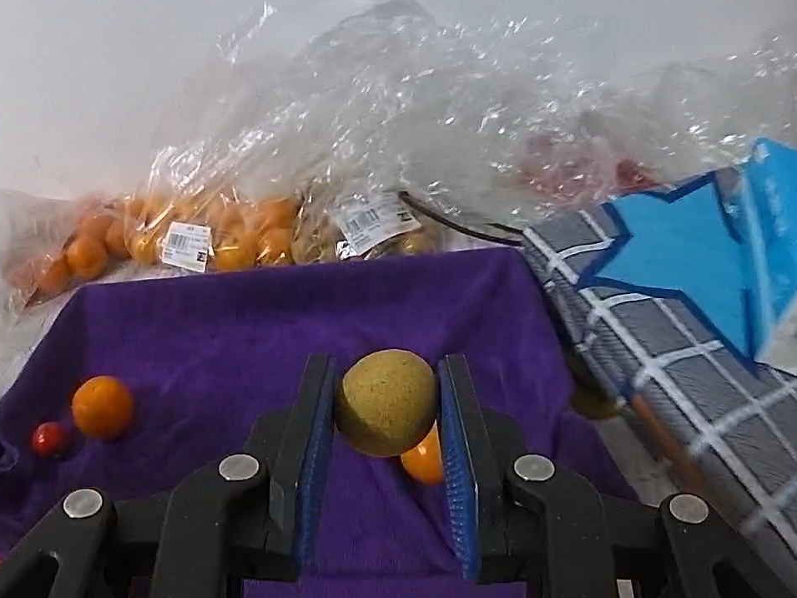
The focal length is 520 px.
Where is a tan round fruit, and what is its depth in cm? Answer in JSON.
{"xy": [385, 400], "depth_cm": 10.7}
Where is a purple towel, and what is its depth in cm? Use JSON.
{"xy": [227, 340], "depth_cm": 33.0}
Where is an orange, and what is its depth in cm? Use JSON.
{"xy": [102, 407], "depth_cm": 25.6}
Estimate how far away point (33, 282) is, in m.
0.372
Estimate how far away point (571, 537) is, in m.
0.061
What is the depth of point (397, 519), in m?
0.205
